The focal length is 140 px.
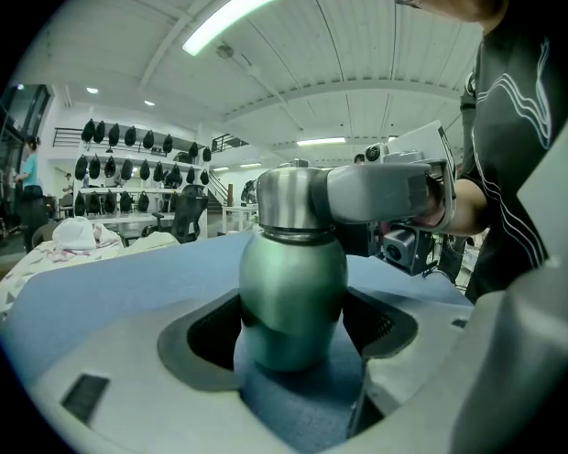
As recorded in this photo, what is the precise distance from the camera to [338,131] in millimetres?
2942

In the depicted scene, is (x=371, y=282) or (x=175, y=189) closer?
(x=371, y=282)

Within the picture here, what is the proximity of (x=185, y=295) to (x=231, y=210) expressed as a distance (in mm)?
2550

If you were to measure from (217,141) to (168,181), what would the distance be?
504.9 centimetres

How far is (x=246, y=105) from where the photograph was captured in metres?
2.230

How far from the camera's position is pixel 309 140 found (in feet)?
9.723

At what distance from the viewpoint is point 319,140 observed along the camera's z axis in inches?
112.74

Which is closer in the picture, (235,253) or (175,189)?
(235,253)

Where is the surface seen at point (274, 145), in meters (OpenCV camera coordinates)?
(-0.337, -2.682, 4.159)

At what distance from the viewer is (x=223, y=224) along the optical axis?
267.0cm

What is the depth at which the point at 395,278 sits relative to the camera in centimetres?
21.0

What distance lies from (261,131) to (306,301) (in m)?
4.298

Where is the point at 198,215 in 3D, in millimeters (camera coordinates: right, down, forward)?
(-1169, -150, 1725)

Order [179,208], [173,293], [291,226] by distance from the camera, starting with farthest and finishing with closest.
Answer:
[179,208] > [173,293] > [291,226]

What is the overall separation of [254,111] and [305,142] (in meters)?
1.414

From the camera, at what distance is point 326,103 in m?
1.995

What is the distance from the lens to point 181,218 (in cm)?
148.3
